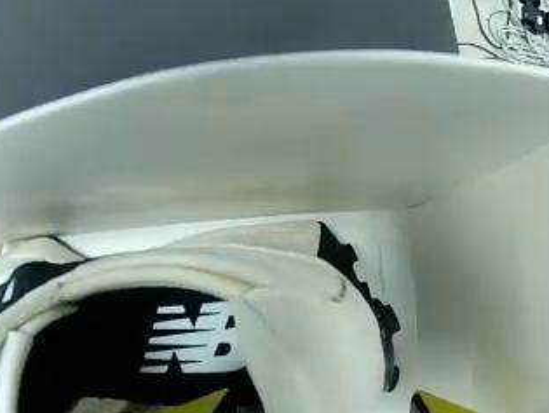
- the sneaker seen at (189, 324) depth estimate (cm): 13.8
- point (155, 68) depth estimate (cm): 20.3
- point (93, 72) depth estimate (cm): 21.0
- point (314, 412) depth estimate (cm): 5.9
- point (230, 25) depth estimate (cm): 20.2
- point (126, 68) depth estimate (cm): 20.7
